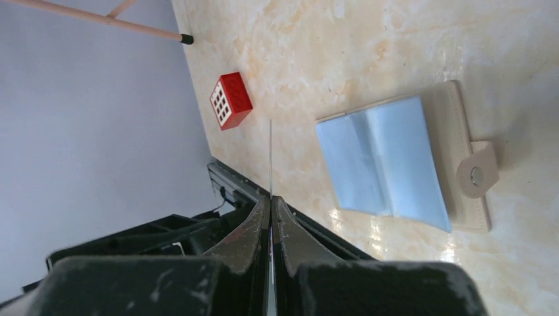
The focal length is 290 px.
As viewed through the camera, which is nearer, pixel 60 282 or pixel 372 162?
pixel 60 282

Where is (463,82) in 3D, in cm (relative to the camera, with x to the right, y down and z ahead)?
(11.2, -4.7, 17.2)

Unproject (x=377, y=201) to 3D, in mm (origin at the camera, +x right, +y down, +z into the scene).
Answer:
(89, 38, 260)

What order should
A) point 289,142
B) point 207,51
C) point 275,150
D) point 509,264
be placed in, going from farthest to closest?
point 207,51 → point 275,150 → point 289,142 → point 509,264

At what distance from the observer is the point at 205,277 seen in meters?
0.032

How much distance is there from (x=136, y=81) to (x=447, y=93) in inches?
27.45

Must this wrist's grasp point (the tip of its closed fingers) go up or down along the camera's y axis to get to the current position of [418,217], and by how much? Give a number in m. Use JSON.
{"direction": "down", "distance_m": 0.025}

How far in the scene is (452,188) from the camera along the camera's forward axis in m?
0.200

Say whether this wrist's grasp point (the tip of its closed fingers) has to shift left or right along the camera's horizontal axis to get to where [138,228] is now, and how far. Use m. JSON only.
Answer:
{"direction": "left", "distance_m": 0.125}

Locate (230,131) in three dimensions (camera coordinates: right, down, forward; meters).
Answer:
(-0.099, -0.056, 0.574)

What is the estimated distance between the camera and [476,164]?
15.1cm

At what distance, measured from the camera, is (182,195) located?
81.0 centimetres

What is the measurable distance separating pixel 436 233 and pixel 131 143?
0.703m

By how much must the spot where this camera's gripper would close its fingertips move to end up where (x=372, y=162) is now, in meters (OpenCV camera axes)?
(0.085, -0.018, 0.101)

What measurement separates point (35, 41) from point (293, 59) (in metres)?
0.594

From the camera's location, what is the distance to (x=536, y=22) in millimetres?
137

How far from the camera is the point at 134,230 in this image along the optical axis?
0.257 m

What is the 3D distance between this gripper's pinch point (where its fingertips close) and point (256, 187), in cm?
40.1

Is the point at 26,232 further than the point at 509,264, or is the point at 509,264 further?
the point at 26,232

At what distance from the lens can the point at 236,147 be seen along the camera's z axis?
1.875 ft

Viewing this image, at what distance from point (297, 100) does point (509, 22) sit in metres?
0.212

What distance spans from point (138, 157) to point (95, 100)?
0.540 ft

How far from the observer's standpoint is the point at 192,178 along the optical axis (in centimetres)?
81.4

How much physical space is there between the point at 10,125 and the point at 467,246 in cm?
80.3

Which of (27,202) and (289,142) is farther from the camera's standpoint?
(27,202)

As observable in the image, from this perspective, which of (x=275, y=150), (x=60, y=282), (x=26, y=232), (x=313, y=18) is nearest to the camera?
(x=60, y=282)

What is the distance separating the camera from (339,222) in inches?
13.32
